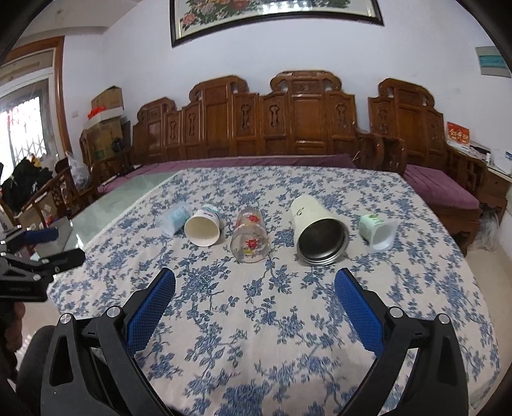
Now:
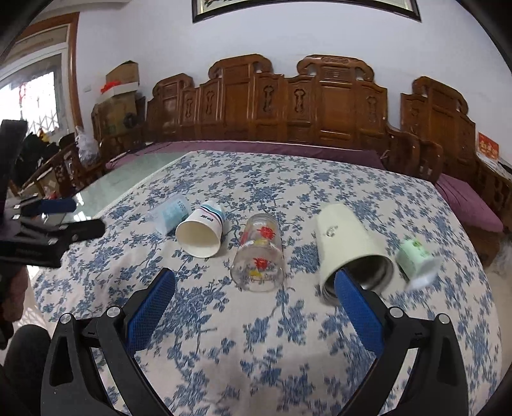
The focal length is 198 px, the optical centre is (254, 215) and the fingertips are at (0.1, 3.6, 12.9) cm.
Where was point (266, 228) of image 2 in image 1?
[253, 216]
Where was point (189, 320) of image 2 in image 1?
[201, 288]
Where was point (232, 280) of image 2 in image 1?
[231, 257]
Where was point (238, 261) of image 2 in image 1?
[234, 244]
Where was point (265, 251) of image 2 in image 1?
[253, 229]
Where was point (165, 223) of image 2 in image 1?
[173, 224]
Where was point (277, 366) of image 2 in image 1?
[272, 310]
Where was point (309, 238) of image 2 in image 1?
[287, 224]
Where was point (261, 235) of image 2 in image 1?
[249, 220]
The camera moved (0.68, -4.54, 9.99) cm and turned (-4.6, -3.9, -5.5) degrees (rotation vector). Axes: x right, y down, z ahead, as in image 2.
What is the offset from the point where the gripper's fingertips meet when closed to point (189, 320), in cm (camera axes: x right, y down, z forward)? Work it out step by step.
Match in image 1: (201, 288)
Lens distortion: too large to triangulate
Estimated depth ≈ 21.5 cm
Right of the camera ≈ -8.3 cm
Down from the camera ≈ 13.2 cm
From the fingertips = (right, down, depth) - fingertips = (-8.3, 13.2, 21.5) - (0.1, 3.6, 12.9) = (-8.4, 9.6, 8.6) cm
Between the fingers? no
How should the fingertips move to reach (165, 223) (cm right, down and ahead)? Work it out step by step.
Match in image 1: (173, 224)
Lens distortion: small
Corrected for the turn = (173, 224) rotated by (4.6, 3.9, 5.5) degrees = (189, 201)
Parallax in x = 189 - 165 = 24 px
Pixels from centre = 189 - 254 = -65 px
Depth = (focal length · move right - pixels from centre · move ahead) / parallax = (198 · 0.68 - (-65) · 9.99) / 24 = (134.64 - (-649.35)) / 24 = 783.99 / 24 = 32.7 cm
Right of the camera ≈ -16.0 cm
Down from the camera ≈ 1.4 cm
From the fingertips = (right, down, depth) - fingertips = (-16.0, 1.4, 32.7) - (0.1, 3.6, 12.9) = (-16.1, -2.2, 19.8) cm
Between the fingers? no
